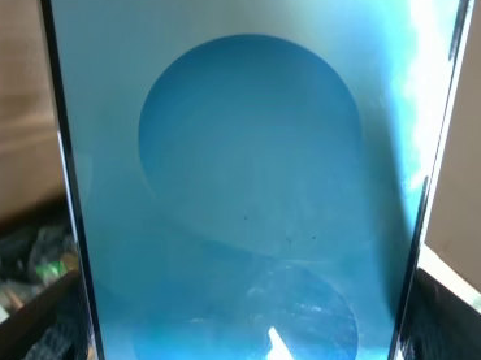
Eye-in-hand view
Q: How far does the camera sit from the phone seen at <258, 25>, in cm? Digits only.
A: 7.2
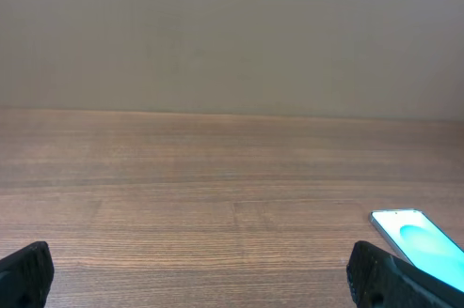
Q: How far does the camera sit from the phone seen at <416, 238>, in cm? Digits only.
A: 34.0
